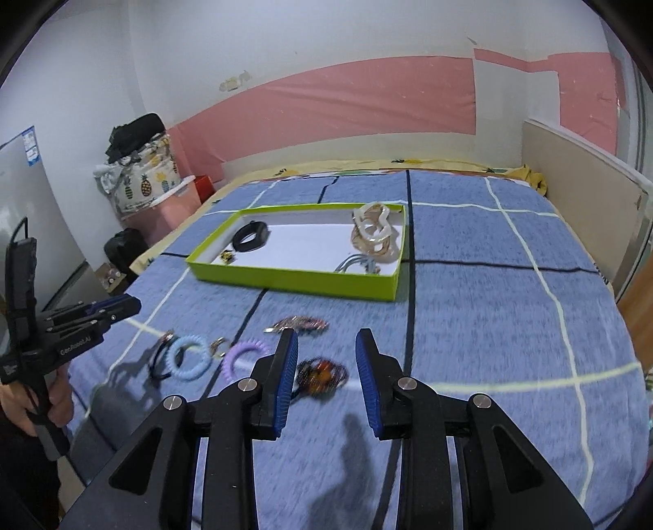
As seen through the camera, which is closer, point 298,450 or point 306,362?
point 298,450

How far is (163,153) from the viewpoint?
1.155 meters

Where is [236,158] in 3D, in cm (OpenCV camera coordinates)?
(-63.4, -83.7, 160.2)

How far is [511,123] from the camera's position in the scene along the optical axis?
886 millimetres

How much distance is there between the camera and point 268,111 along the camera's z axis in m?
1.314

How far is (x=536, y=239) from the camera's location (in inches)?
10.41

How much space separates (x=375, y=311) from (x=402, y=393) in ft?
0.536

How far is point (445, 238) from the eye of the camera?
11.90 inches

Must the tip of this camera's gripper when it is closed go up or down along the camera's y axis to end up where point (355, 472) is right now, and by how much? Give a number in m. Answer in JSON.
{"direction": "down", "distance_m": 0.094}

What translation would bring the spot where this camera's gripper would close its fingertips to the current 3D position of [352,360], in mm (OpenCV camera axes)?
(21, 34, 68)

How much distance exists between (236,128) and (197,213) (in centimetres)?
66.0

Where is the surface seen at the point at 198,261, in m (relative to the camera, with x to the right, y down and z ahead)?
(-0.183, -0.019, 0.332)

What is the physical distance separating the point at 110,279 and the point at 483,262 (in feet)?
5.971

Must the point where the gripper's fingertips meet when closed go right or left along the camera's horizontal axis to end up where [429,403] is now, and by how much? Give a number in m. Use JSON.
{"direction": "right", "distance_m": 0.031}

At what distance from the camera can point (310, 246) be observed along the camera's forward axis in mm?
336

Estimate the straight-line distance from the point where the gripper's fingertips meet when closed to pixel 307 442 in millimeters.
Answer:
86

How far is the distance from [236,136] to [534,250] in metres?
1.777

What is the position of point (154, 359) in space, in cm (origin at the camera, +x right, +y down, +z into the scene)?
(-19.2, 9.6, 22.4)

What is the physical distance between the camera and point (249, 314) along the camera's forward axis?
258 millimetres

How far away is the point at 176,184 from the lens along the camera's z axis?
4.245 feet

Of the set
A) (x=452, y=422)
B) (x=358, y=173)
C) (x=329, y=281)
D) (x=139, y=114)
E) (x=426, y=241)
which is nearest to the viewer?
(x=452, y=422)

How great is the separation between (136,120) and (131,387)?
5.166 feet

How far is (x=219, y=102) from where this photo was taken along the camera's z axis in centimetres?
131.8

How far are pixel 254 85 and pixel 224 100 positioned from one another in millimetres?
262

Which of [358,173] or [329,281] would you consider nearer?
[329,281]

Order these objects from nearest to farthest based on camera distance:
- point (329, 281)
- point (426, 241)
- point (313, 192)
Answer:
point (329, 281) → point (426, 241) → point (313, 192)

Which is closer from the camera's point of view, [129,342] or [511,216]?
[129,342]
